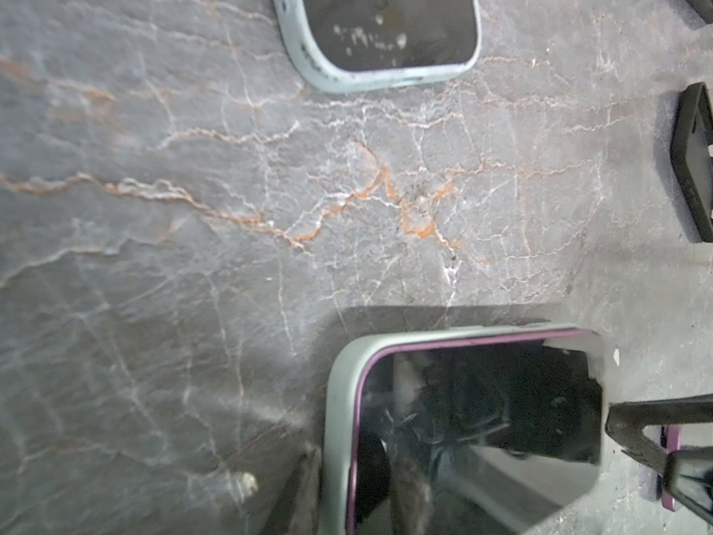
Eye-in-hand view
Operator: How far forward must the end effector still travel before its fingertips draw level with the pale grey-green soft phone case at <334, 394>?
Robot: Approx. 0.011m.
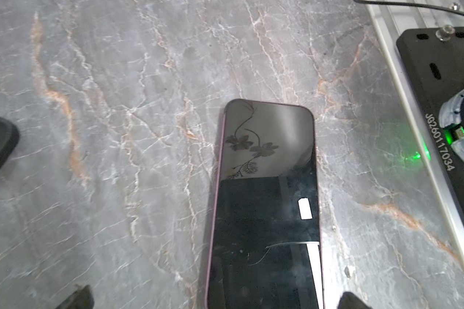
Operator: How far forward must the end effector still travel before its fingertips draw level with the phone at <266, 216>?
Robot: Approx. 0.072m.
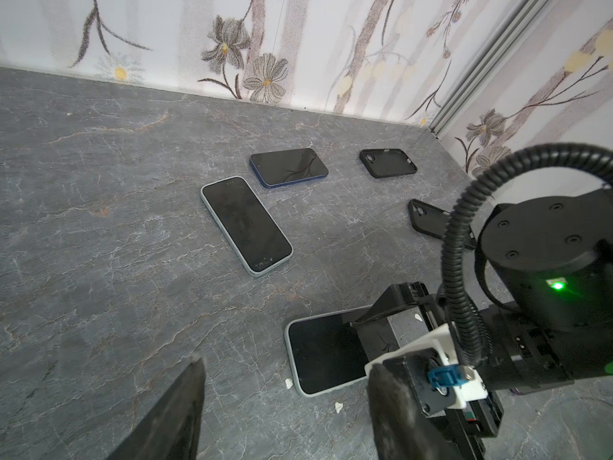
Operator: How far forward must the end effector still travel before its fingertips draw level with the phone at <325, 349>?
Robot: Approx. 0.145m.
